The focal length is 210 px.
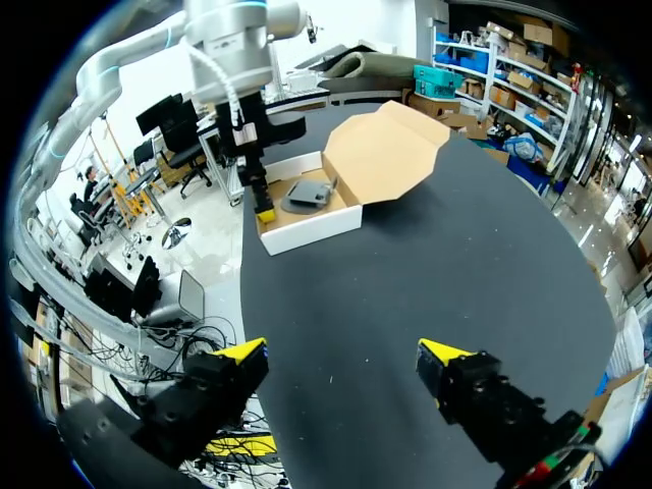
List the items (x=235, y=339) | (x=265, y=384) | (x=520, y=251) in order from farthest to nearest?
1. (x=235, y=339)
2. (x=520, y=251)
3. (x=265, y=384)

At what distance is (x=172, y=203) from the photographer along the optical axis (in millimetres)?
1875

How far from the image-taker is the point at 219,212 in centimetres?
160.4

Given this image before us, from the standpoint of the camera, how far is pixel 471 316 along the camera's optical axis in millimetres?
226

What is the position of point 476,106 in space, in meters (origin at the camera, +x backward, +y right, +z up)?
(-1.796, 1.769, 1.999)

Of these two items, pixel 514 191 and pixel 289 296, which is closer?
pixel 289 296

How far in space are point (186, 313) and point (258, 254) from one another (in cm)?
81.8

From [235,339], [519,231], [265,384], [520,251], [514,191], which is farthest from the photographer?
[235,339]

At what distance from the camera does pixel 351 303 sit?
25.2 centimetres

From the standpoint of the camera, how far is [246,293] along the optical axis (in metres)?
0.269

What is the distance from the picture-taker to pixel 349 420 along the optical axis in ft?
0.572

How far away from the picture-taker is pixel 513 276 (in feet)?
0.815

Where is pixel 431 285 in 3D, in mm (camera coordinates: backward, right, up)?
(-256, 118, -32)

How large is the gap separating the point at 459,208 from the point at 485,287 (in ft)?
0.532

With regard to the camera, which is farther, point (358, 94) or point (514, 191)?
point (358, 94)

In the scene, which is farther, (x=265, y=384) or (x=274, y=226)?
(x=274, y=226)

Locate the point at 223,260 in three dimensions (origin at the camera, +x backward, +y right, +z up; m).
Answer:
(-1.289, -0.782, 0.002)

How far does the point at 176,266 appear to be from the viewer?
4.327ft

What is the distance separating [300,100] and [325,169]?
119.4cm

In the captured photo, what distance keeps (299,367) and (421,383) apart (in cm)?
13.4

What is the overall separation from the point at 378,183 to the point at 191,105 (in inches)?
106.50

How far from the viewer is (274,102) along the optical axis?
1.090 meters

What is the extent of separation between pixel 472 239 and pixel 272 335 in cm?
32.1
